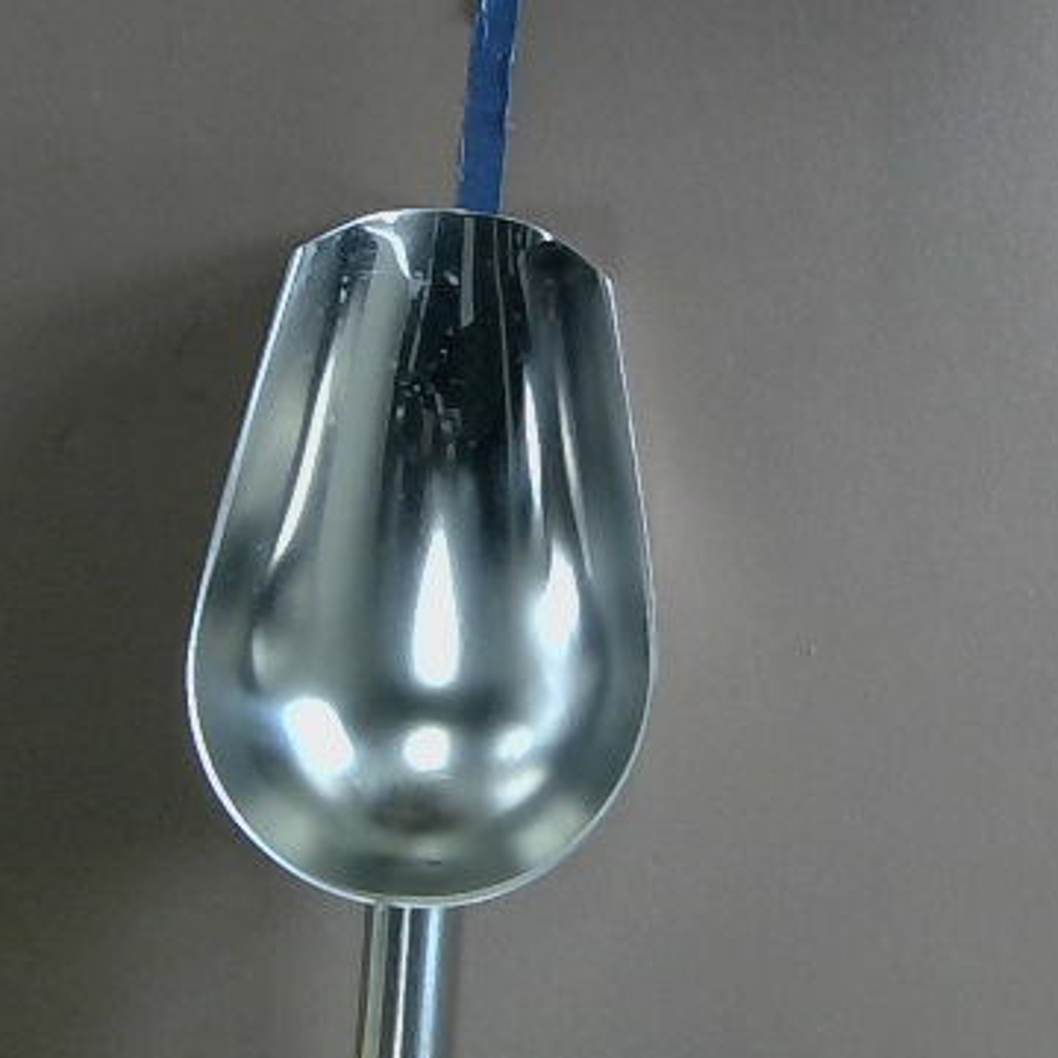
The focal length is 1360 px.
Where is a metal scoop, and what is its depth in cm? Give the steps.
Pixel: (418, 662)
Endpoints: (189, 655), (650, 655)
Size in the image = 650 - 189 = 461 px
Real size: about 9.8 cm
Depth = focal length * real size / size in the image = 1360 * 9.8 / 461 = 28.9 cm
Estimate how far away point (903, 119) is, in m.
0.315
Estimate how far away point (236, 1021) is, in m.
0.334
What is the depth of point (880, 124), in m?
0.315
